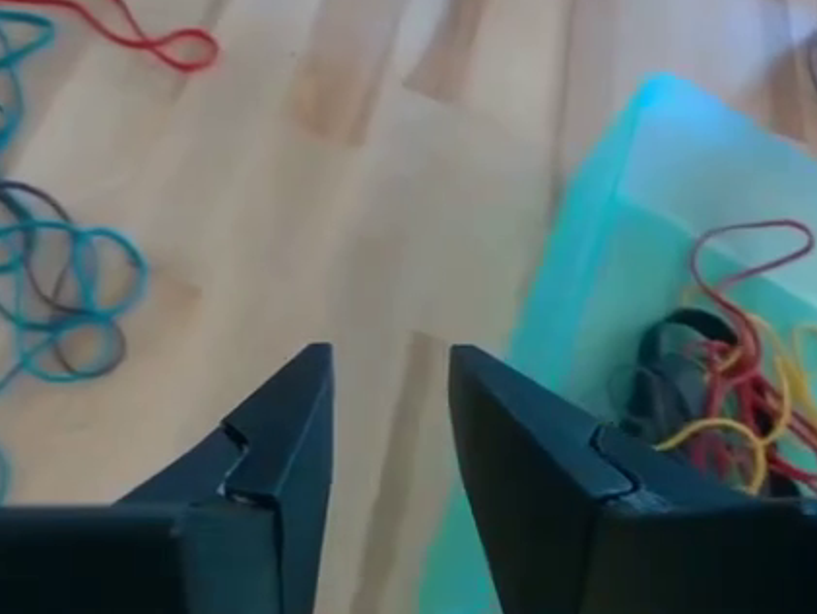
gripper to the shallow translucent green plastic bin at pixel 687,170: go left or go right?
Right
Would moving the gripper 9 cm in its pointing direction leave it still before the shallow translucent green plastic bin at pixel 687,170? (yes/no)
Yes
